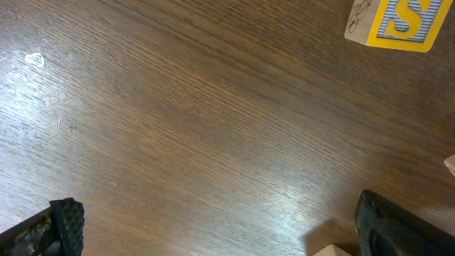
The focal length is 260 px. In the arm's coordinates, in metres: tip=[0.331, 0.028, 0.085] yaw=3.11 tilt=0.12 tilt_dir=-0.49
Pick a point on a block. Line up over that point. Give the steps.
Block: pixel (400, 7)
Spot straight below the gripper: (225, 114)
Gap right in the picture ~ 0.080 m
Gap up in the picture ~ 0.070 m
Picture right, in the arm's axes = (cos(yaw), sin(yaw)) = (cos(3.11), sin(3.11)) = (-1.000, 0.032)
Picture up, in the arm's axes = (-sin(yaw), cos(yaw)) = (-0.032, -1.000)
Move = gap right * picture right + gap up * picture up = 0.080 * (-1.000, 0.032) + 0.070 * (-0.032, -1.000) = (-0.082, -0.067) m
Target = tip + move = (0.331, 0.028) + (-0.082, -0.067) = (0.249, -0.039) m
Distance to move = sqrt((-0.082)**2 + (-0.067)**2) = 0.106 m
Already lined up (within 0.02 m)? 0.106 >= 0.02, so no
